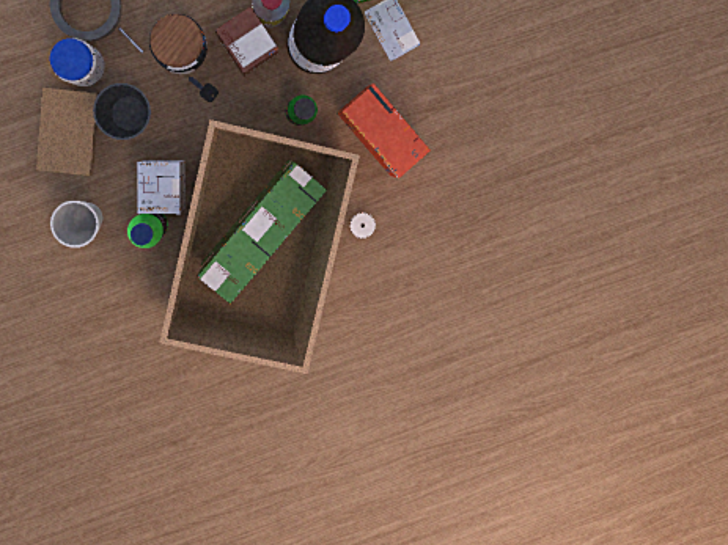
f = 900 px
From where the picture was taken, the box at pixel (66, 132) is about 4.3 feet away.
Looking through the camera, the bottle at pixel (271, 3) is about 4.1 feet away.
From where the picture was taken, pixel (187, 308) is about 4.6 feet away.
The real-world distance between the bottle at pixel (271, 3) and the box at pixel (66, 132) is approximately 1.2 feet.
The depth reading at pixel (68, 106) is 4.3 feet.
